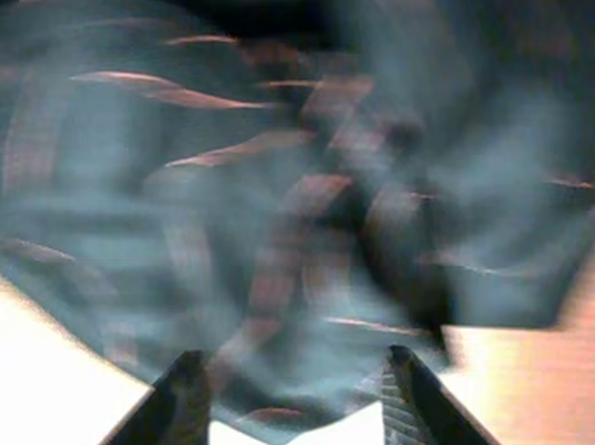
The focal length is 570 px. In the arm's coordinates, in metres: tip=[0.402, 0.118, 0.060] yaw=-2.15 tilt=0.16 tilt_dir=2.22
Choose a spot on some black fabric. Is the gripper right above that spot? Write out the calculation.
Black fabric: pixel (240, 103)
Spot straight below the gripper: (306, 183)
Offset right in the picture: about -0.017 m
Offset up in the picture: about 0.022 m
Picture right, in the arm's axes = (cos(yaw), sin(yaw)) = (cos(-2.15), sin(-2.15)) = (-0.547, -0.837)
Picture up, in the arm's axes = (-sin(yaw), cos(yaw)) = (0.837, -0.547)
Move = offset right * picture right + offset up * picture up = -0.017 * (-0.547, -0.837) + 0.022 * (0.837, -0.547) = (0.028, 0.002) m
Target = tip + move = (0.402, 0.118) + (0.028, 0.002) = (0.430, 0.120) m
Length of the move = sqrt(0.028^2 + 0.002^2) = 0.028 m
Lined up (within 0.02 m)? 0.028 >= 0.02, so no
